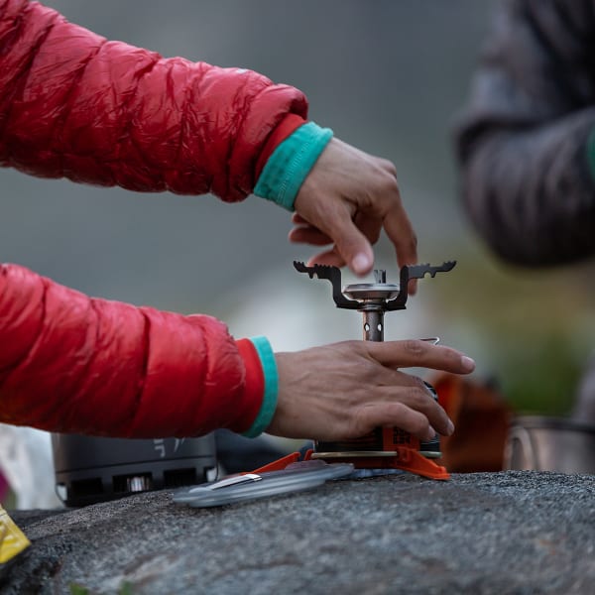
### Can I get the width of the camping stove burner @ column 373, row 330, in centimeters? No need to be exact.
Roughly 14cm.

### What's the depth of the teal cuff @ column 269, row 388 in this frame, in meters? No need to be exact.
Approximately 1.11m.

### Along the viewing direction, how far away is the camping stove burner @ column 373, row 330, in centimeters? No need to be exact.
I'd say 122cm.

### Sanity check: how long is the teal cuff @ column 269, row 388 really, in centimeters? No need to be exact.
Best guess, 7cm.

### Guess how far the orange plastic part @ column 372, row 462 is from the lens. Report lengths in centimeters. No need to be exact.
The depth is 121cm.

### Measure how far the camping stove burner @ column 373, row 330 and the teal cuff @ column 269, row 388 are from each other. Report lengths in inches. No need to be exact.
That's roughly 6in.

